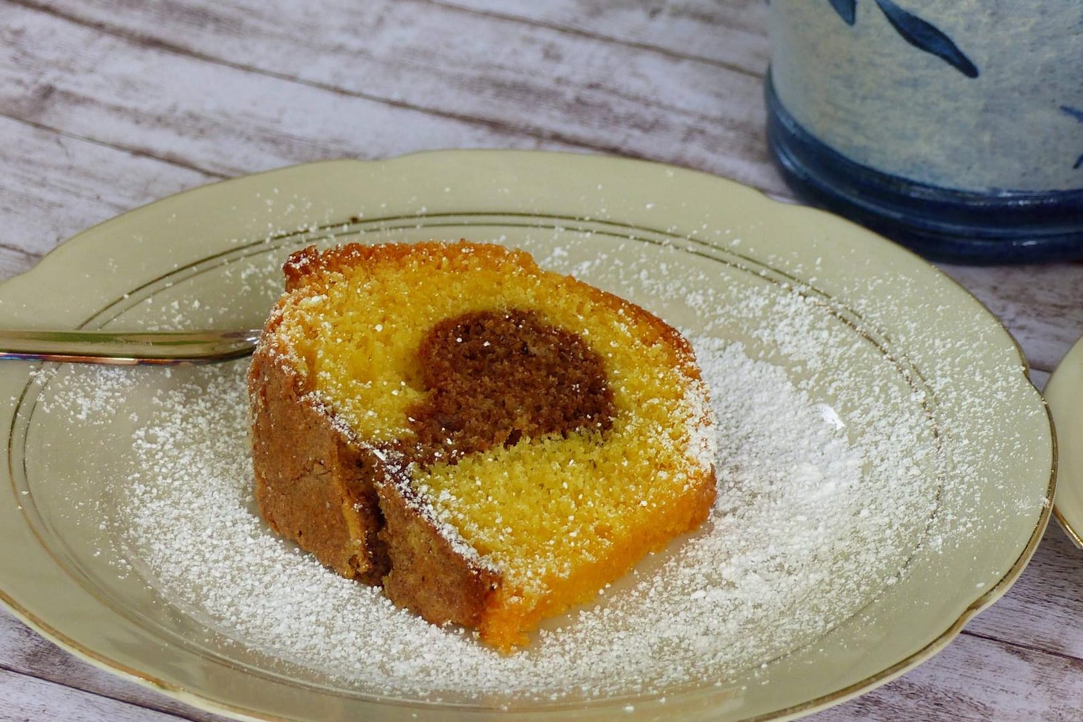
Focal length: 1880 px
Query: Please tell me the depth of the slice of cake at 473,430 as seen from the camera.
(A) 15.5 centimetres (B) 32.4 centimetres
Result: B
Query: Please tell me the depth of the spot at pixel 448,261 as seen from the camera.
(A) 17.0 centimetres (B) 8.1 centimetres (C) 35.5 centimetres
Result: C
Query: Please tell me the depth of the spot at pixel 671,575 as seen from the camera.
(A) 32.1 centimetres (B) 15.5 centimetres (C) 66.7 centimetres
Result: A
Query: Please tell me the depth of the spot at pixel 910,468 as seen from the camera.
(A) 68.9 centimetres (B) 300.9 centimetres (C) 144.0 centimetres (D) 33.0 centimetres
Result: D
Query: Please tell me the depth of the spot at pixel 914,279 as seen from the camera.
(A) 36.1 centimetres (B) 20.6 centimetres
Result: A
